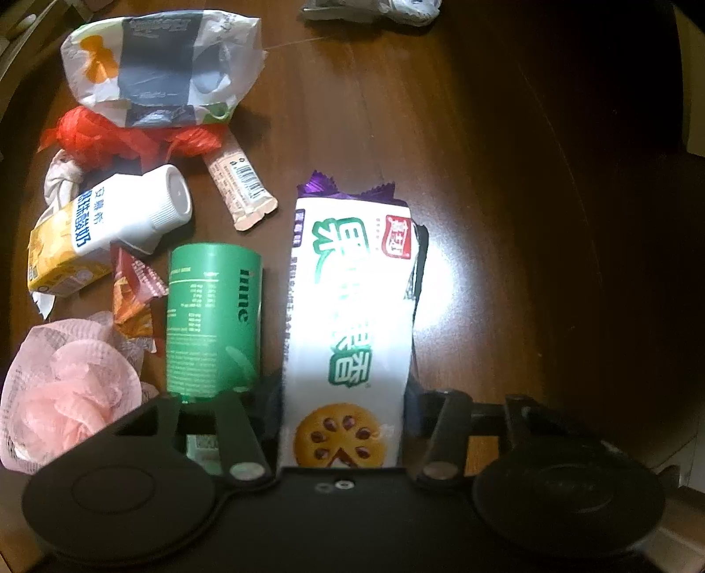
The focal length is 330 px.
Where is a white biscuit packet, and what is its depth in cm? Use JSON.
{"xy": [350, 318], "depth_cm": 11.3}
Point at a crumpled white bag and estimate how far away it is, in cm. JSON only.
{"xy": [159, 66], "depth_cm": 11.6}
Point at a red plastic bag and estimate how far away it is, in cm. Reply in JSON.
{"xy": [110, 139], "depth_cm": 13.9}
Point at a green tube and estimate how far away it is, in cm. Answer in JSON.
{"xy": [212, 318], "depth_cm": 13.1}
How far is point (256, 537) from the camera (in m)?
0.040
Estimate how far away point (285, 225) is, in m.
0.180
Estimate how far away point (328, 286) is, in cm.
11.4
